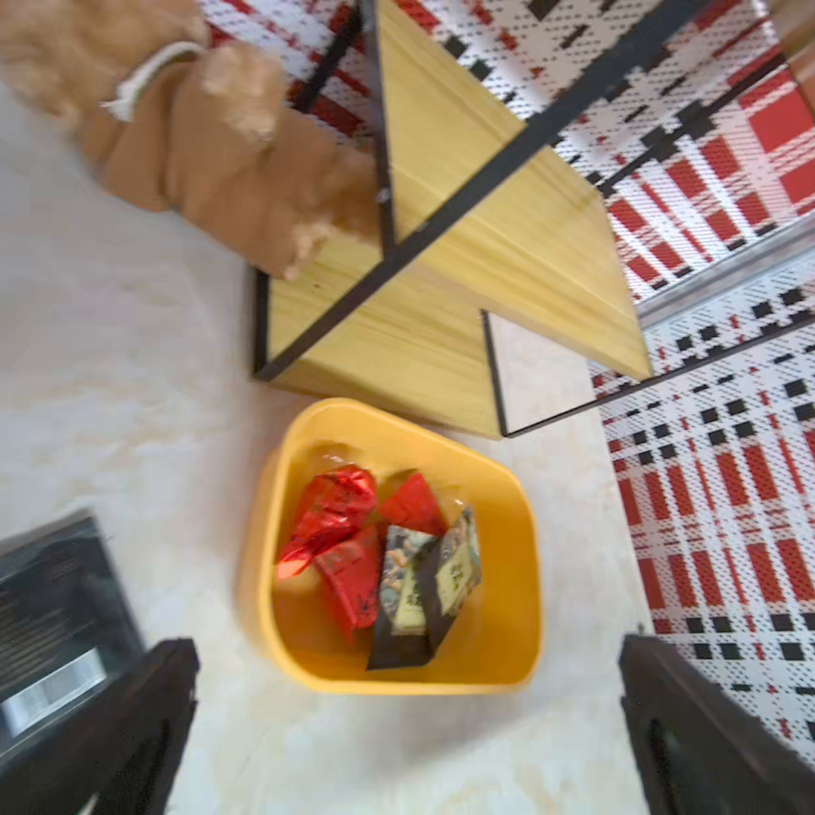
Q1. If the robot moves its gripper to the right, does the gripper move away from the barcode? Write 1 for yes and 0 for no.
A1. 1

Q2. Does a forward move of 0.1 metres leave the gripper's fingertips short of the barcode? Write 1 for yes and 0 for no.
A2. 0

Q3. to line up with the red sachet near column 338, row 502, should the gripper go left or right?
A3. left

